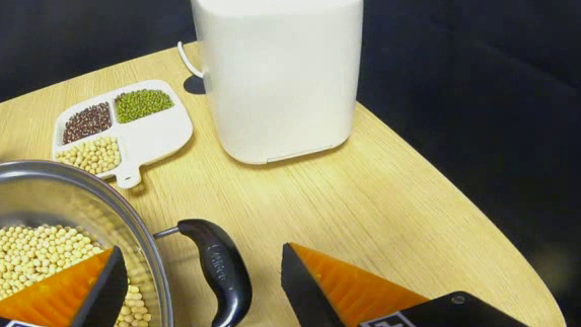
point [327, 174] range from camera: 274 mm.
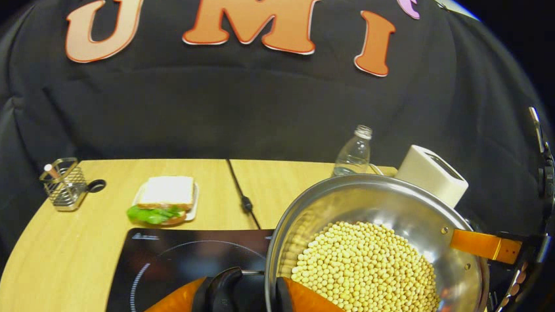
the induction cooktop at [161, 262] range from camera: 215 mm.
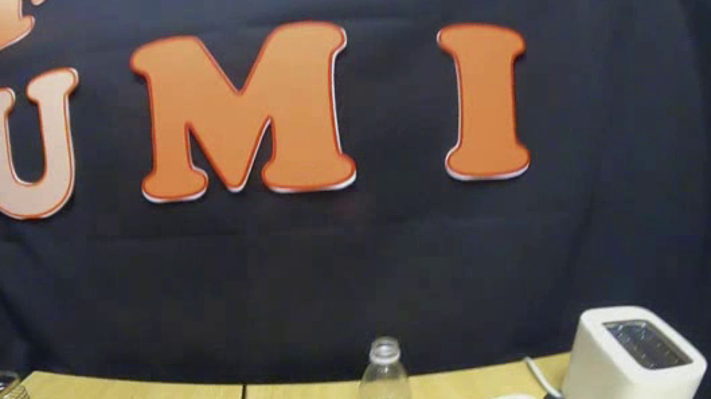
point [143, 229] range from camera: 654 mm.
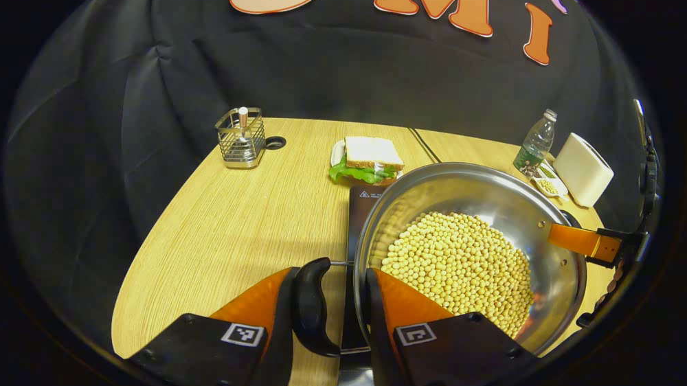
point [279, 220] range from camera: 324 mm.
